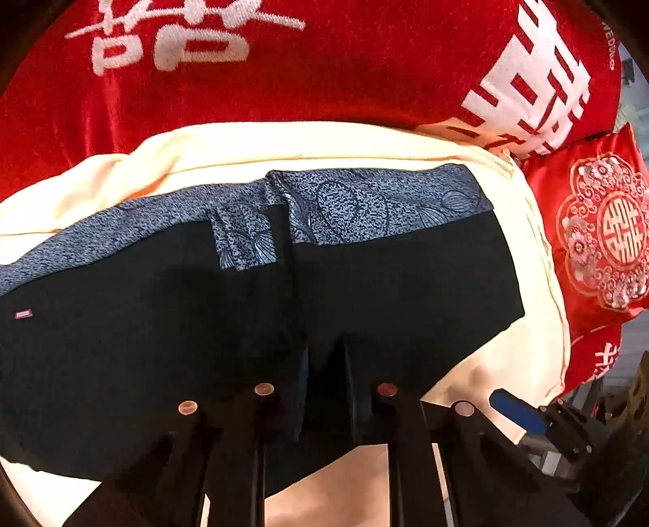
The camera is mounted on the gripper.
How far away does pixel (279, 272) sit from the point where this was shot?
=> 0.154 metres
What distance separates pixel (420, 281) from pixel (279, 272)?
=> 0.100 metres
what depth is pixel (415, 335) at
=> 0.162 metres
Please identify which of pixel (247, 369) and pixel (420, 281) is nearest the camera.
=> pixel (247, 369)
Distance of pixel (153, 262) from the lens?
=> 0.138 metres
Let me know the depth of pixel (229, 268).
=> 0.150 metres
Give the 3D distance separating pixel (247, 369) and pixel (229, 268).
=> 0.063 metres
